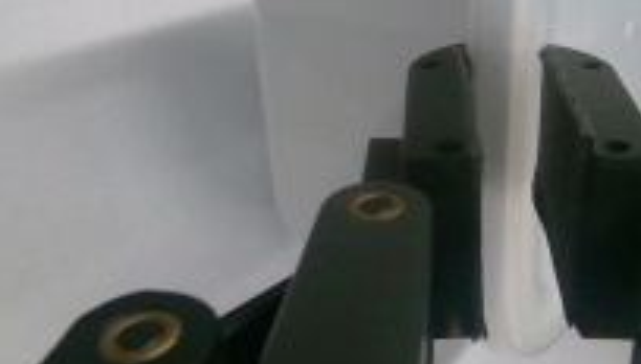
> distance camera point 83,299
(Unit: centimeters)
16.1 centimeters or so.
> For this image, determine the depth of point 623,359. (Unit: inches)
It's about 11.4 inches away.
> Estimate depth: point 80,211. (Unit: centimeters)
Depth: 16.6 centimeters.
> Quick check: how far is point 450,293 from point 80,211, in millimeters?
Straight line: 104 millimeters.
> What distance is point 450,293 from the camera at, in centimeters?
Looks like 8.9 centimeters.
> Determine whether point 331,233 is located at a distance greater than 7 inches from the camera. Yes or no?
no
